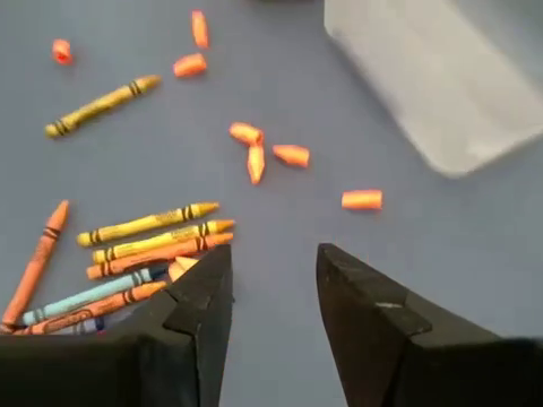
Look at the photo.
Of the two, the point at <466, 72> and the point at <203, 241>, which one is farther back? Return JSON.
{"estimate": "point at <466, 72>"}
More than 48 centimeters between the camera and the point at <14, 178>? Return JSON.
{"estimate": false}
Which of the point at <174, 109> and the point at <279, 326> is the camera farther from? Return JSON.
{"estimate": "point at <174, 109>"}
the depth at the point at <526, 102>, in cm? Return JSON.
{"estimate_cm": 28.4}
